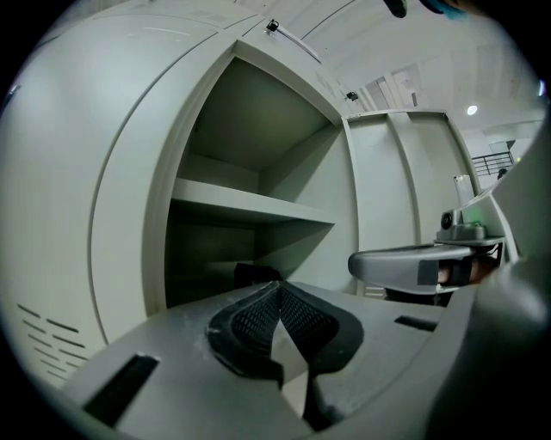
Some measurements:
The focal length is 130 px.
Of the spot at <388, 146> and the spot at <267, 237>, is the latter farther from the camera? (yes/no) Answer: yes
Of the spot at <374, 172> and the spot at <289, 183>, is the latter farther from the camera? (yes/no) Answer: yes
Of the spot at <295, 242> and the spot at <185, 172>, is the latter farther from the camera? (yes/no) Answer: yes
